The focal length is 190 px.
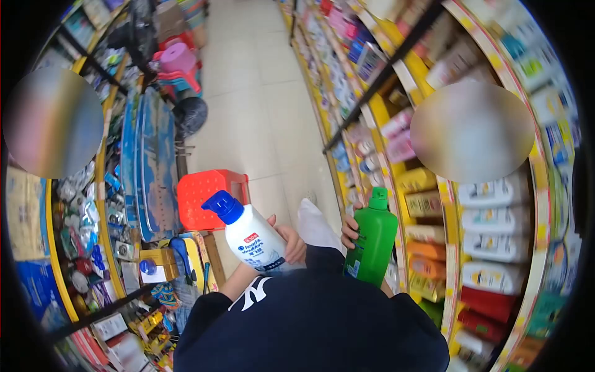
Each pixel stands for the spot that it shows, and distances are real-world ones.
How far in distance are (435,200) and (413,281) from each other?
0.335 m

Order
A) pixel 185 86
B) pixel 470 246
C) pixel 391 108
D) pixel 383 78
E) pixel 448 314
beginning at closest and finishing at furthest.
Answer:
pixel 470 246
pixel 448 314
pixel 383 78
pixel 391 108
pixel 185 86

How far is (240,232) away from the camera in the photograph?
0.822ft

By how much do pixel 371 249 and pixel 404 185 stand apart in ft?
1.261

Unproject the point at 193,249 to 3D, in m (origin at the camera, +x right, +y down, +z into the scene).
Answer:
(-0.585, 0.340, 0.940)

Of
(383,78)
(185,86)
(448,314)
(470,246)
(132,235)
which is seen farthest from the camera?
(185,86)

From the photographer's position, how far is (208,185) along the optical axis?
0.868 m

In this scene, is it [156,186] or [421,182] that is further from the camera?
[156,186]

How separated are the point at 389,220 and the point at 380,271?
0.312ft

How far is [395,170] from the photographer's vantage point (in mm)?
596

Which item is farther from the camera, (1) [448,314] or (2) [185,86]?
(2) [185,86]

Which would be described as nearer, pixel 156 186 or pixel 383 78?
pixel 383 78

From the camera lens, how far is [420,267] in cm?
52.3

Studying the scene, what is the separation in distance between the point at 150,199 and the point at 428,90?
1.110 metres

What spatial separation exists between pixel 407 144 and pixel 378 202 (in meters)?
0.320

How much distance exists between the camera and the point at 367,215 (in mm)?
310

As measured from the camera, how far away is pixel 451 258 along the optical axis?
0.352m

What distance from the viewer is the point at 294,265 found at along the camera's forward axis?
0.317 metres

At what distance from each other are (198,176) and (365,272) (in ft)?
2.857

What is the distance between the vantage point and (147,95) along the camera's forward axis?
0.688 metres

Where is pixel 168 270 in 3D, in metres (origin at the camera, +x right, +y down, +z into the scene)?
(-0.659, 0.419, 0.765)

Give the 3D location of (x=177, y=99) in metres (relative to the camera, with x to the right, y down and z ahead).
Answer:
(-0.986, -0.766, 1.237)

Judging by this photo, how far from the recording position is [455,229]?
34.6 centimetres
